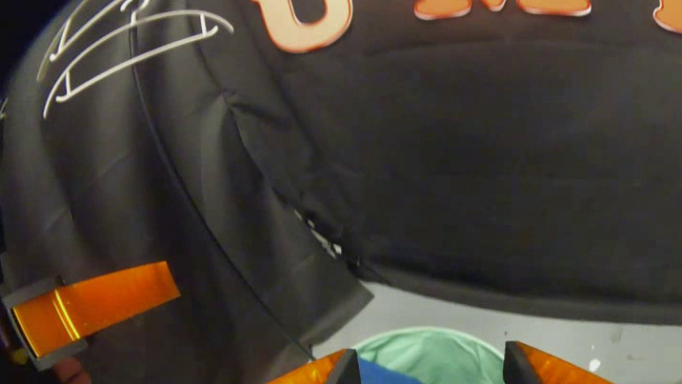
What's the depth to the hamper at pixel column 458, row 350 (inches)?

20.7 in.

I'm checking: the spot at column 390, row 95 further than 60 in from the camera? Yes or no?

No.

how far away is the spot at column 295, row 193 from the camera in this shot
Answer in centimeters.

109.7 cm.

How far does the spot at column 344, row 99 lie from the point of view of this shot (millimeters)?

790 mm.

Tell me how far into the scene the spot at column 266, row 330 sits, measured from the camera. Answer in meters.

0.999 m.

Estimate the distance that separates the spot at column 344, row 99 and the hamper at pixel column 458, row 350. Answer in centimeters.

74.6 cm.

